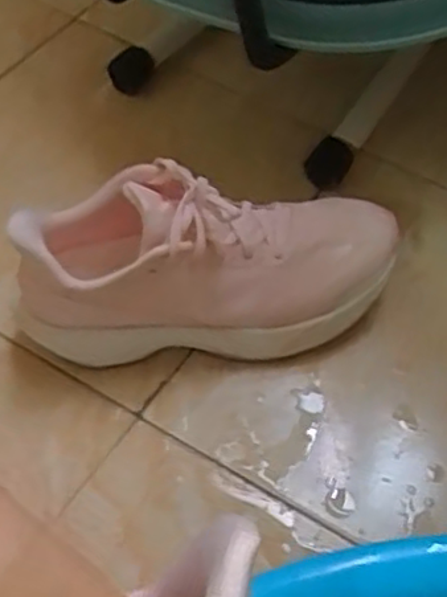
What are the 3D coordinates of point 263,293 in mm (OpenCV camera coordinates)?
(27, -3, 504)

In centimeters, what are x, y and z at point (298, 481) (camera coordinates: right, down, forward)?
(4.8, 11.6, 49.1)

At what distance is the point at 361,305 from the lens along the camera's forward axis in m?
0.52

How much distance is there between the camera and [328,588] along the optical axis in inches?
11.08

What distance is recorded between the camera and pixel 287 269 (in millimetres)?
507

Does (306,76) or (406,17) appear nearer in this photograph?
(406,17)

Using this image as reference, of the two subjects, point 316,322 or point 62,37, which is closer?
point 316,322

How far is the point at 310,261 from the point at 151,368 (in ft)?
0.42

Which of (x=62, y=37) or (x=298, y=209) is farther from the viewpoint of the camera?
(x=62, y=37)

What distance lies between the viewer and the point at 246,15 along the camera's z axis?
512 mm

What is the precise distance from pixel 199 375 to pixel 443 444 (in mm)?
171

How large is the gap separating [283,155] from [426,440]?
0.29 metres

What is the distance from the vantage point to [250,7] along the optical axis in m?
0.51

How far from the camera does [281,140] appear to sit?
67.6 centimetres

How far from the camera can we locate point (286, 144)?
0.68 meters

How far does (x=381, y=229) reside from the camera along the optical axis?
526 millimetres

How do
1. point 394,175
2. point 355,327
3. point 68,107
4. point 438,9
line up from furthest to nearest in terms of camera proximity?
point 68,107 → point 394,175 → point 355,327 → point 438,9

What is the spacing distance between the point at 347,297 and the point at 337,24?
0.587 feet

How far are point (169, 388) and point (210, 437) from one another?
47 millimetres

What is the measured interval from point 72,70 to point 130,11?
0.07 m

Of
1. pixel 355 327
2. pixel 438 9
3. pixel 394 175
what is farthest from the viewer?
pixel 394 175

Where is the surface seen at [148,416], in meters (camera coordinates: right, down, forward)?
(-0.048, 0.077, 0.514)

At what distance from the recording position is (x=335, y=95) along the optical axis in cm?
66.7
